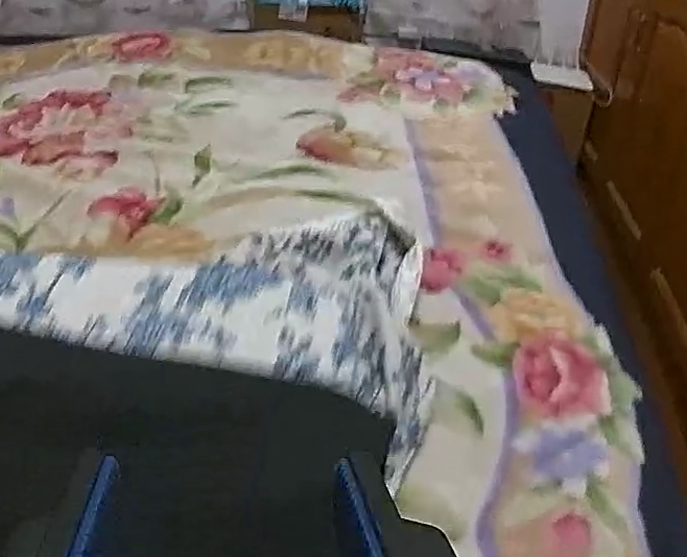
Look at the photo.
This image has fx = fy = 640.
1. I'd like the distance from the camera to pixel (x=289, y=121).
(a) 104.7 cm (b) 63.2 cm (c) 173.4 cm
(a)
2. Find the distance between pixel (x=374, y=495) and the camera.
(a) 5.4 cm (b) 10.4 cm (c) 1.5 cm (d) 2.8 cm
(b)
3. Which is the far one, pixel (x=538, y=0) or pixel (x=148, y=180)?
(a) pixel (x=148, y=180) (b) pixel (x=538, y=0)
(b)
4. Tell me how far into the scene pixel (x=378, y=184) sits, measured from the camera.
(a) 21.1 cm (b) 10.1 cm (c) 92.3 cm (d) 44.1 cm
(c)
